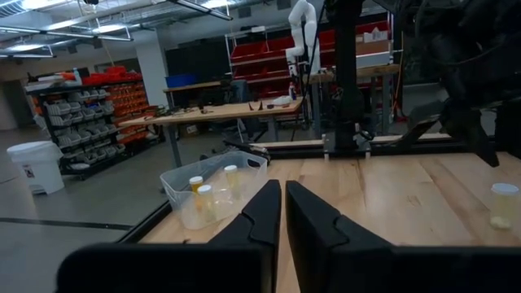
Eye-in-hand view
the white cap at (503, 188) from gripper fingertips (m) = 0.417
